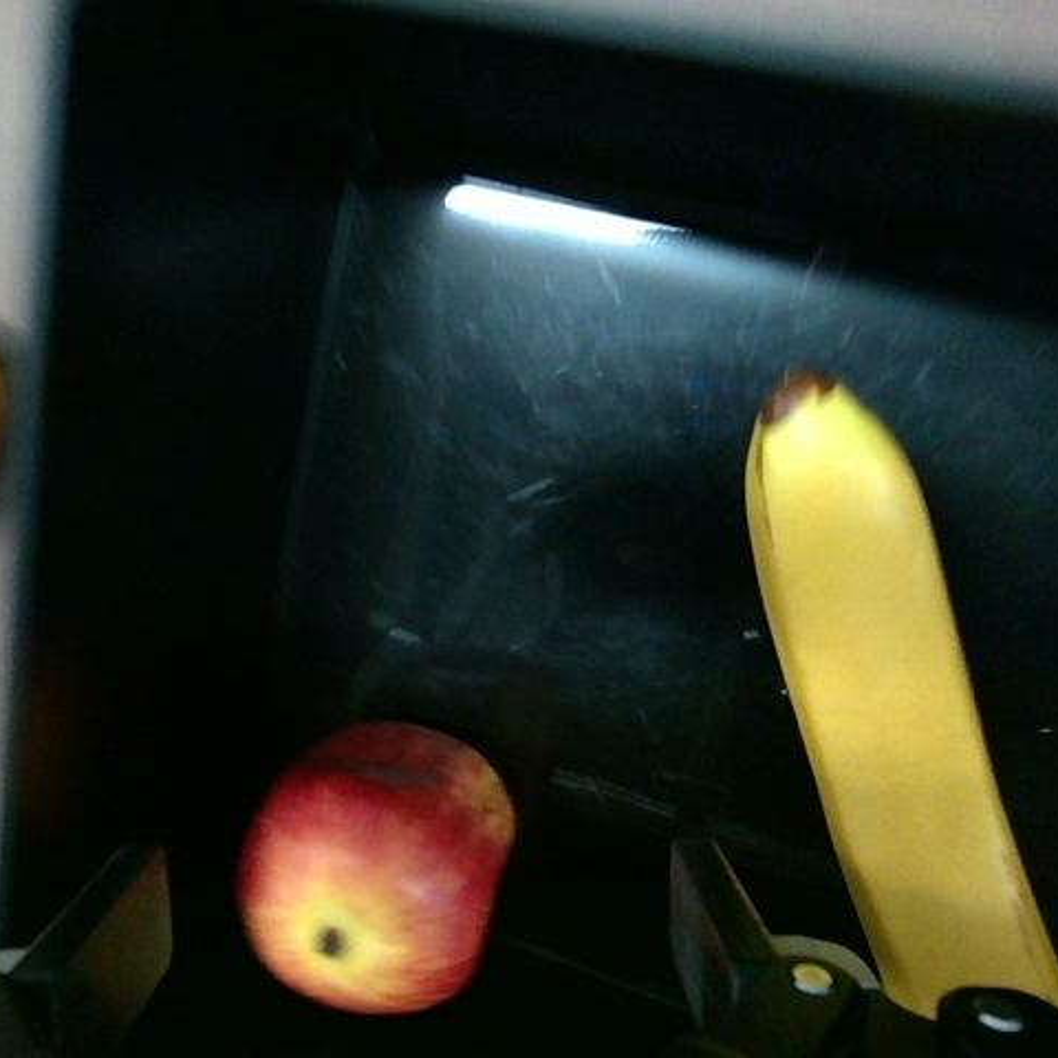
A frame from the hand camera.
Prompt: will need to grip the apple, how wide is it
(Unit: inches)
Response: 2.6 inches.

Prompt: What depth would a depth sensor at the camera report for the apple? (Unit: inches)
Response: 8.0 inches.

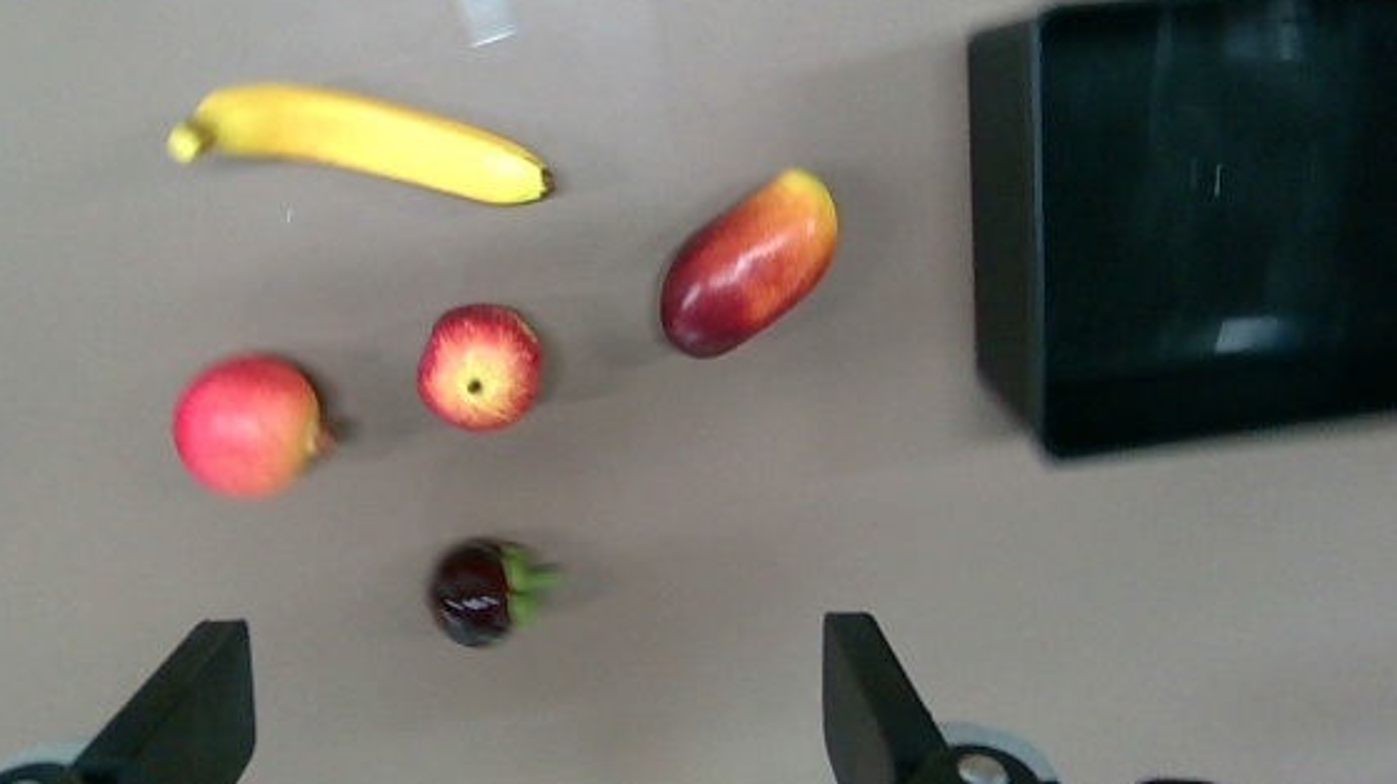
Prompt: What depth would a depth sensor at the camera report for the apple? (Unit: inches)
Response: 20.4 inches.

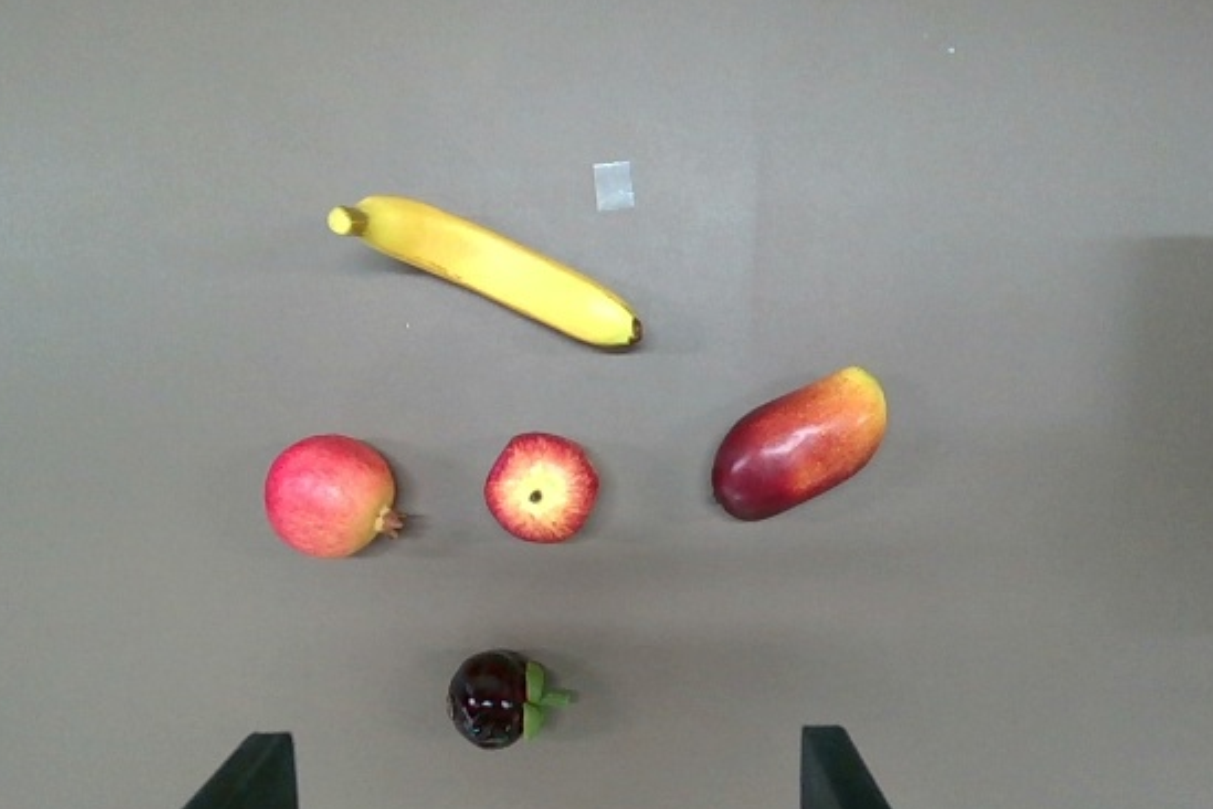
Prompt: What depth would a depth sensor at the camera report for the small paper scrap? (Unit: inches)
Response: 21.7 inches.

